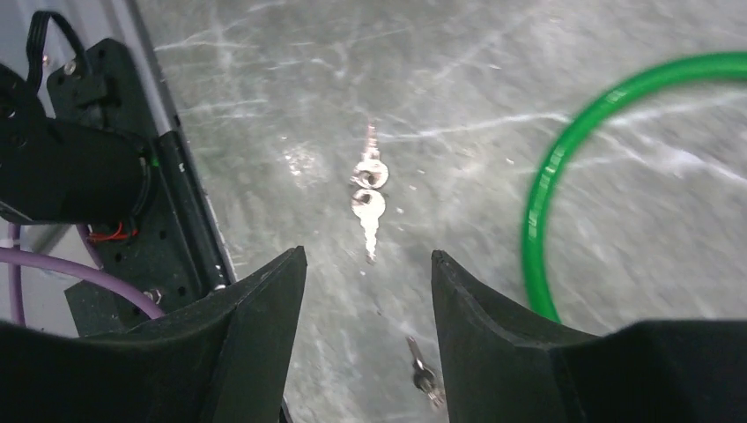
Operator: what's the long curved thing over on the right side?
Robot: a green hose or cable
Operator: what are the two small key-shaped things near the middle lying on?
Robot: a shiny grey surface
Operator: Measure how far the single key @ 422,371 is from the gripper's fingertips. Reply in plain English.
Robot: 4.3 inches.
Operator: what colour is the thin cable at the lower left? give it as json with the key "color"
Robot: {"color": "purple"}
